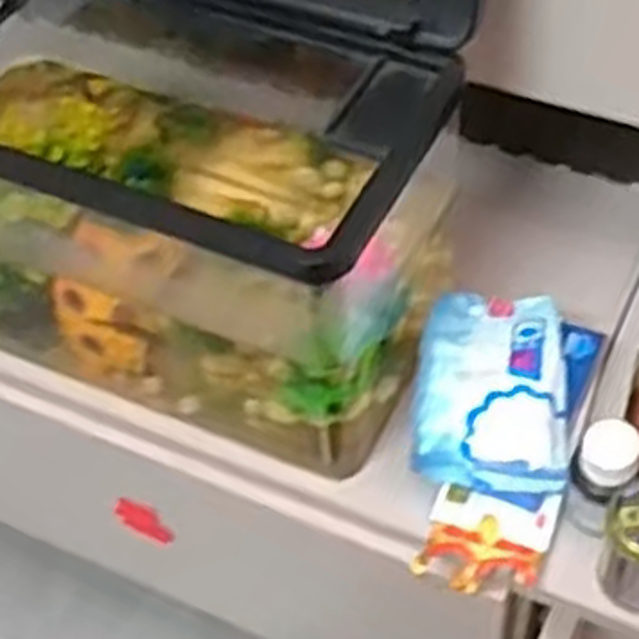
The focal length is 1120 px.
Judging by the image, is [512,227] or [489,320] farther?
[512,227]

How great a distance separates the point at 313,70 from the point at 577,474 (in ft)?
1.301

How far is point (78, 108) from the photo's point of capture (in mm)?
784

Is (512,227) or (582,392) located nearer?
(582,392)

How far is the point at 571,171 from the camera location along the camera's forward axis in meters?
0.871

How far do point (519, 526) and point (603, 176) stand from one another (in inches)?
12.73

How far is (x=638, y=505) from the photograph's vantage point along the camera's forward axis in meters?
0.595

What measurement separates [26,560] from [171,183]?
419mm

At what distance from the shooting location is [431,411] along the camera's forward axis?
2.184 feet

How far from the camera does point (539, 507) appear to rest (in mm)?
658

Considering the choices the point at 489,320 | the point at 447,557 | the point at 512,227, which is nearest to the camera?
the point at 447,557

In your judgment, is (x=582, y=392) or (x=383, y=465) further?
(x=383, y=465)

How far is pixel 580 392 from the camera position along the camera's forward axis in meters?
0.690

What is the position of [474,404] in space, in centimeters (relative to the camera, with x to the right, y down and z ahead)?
(9.2, 5.0, 65.8)

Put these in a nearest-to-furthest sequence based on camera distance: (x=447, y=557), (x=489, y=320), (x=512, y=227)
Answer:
(x=447, y=557) → (x=489, y=320) → (x=512, y=227)

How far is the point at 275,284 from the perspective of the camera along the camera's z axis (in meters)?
0.742

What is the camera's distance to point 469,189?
2.847 ft

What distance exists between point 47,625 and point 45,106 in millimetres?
450

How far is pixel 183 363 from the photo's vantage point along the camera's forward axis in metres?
0.759

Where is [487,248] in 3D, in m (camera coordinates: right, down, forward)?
(0.127, -0.054, 0.839)

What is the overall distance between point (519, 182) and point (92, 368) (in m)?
0.360

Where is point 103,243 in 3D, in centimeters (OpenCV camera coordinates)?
(-14.1, -5.0, 74.5)

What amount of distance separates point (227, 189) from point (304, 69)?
5.66 inches
